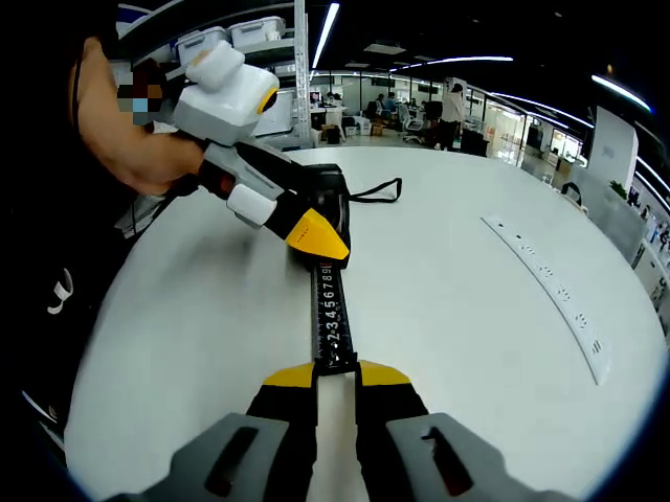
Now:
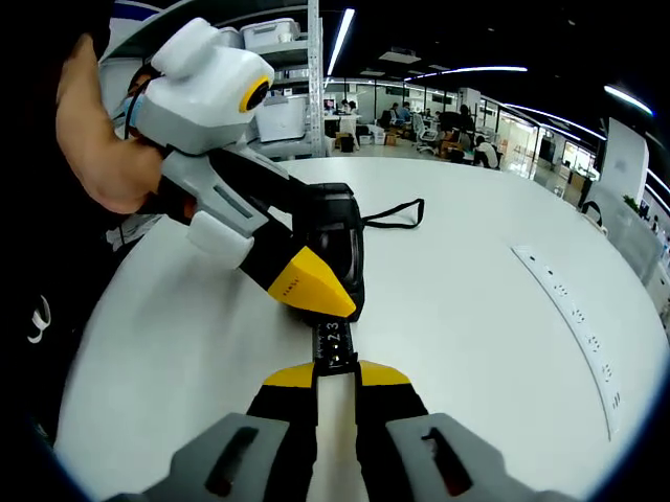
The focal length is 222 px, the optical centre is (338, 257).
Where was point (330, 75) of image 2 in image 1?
[315, 68]
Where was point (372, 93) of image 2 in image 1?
[357, 85]
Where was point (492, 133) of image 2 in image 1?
[478, 121]
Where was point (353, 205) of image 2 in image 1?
[341, 178]
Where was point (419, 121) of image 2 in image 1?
[404, 111]
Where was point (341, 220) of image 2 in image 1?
[332, 188]
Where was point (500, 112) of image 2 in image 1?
[487, 101]
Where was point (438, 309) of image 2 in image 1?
[415, 262]
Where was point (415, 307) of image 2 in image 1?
[395, 261]
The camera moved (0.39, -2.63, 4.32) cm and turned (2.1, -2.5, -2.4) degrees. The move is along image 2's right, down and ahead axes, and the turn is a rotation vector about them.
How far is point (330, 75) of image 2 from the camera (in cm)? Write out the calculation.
In image 1: (315, 68)
Lens distortion: too large to triangulate
Depth ~ 455.0 cm
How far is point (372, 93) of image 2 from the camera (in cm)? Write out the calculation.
In image 1: (357, 85)
Lens distortion: too large to triangulate
Depth ~ 476.7 cm
